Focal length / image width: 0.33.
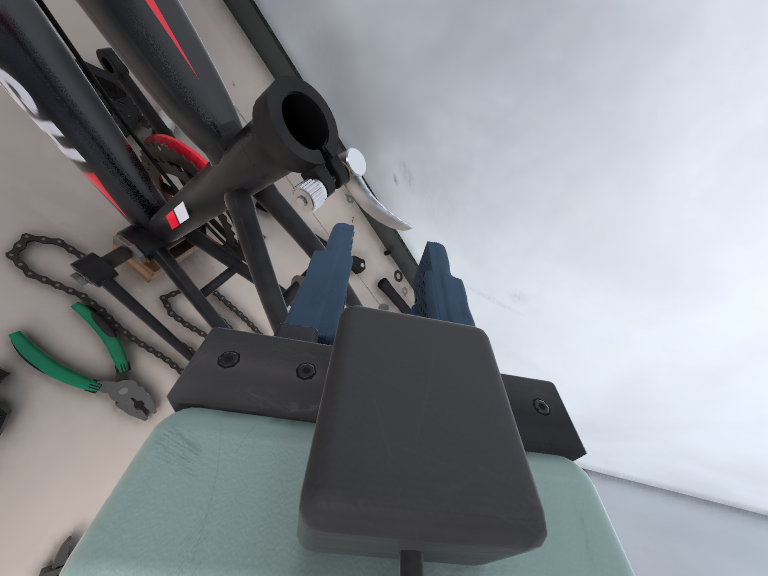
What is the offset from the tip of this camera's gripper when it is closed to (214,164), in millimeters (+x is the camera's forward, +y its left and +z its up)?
(26, 111, 61)

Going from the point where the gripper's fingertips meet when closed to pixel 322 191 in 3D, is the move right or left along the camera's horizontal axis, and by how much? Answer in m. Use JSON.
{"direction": "left", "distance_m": 0.034}

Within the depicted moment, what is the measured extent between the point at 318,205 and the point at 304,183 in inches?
0.50

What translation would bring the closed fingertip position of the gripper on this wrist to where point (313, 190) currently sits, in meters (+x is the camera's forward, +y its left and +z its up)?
(-0.010, 0.038, 0.032)

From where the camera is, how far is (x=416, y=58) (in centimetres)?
46.4

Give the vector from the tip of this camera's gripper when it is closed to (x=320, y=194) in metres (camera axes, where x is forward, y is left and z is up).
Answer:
(-0.007, 0.035, 0.031)

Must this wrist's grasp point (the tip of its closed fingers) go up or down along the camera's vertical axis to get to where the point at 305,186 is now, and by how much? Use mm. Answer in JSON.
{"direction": "up", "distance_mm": 34}

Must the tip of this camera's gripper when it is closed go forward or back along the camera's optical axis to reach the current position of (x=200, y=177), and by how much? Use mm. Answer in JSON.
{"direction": "forward", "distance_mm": 46}

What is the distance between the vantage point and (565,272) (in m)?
0.57

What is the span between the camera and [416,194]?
626mm

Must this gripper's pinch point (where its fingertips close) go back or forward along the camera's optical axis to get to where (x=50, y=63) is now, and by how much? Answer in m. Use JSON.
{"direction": "forward", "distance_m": 0.065}

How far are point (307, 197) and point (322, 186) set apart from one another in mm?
11

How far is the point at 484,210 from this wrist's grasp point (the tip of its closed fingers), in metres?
0.48

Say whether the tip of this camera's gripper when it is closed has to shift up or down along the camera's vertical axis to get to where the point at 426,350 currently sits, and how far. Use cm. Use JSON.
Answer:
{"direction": "down", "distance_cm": 3.0}

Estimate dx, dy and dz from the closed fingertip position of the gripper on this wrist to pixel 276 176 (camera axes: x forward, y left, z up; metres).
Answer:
(0.013, 0.066, 0.049)

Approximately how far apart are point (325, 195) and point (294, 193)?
0.02m

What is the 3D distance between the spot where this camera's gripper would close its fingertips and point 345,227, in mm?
28

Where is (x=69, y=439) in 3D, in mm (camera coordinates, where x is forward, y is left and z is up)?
(337, 376, -181)

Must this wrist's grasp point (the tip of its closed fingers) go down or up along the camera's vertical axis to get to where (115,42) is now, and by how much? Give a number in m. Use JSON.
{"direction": "up", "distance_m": 0.104}

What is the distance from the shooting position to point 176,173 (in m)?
0.33
